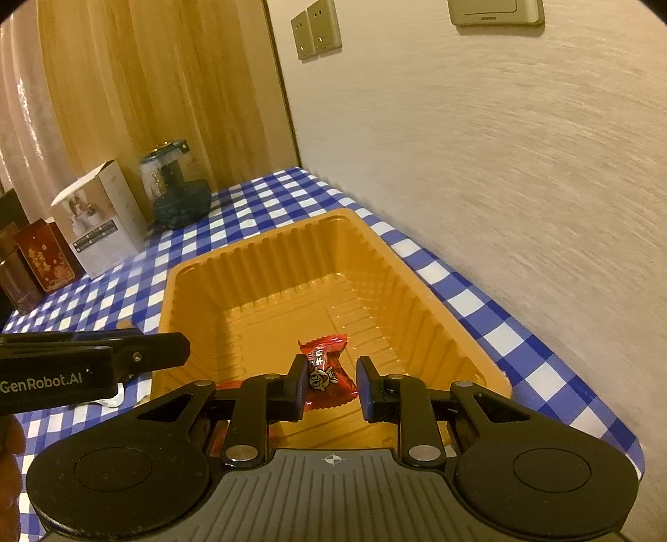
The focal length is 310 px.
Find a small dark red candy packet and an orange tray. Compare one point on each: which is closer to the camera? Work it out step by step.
Small dark red candy packet: at (329, 385), depth ≈ 13.6 cm
Orange tray: at (320, 275), depth ≈ 36.3 cm
Comparison: 13.6 < 36.3
Closer to the camera: small dark red candy packet
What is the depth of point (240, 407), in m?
0.074
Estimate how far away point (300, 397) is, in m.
0.095
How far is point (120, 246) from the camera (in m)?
0.505
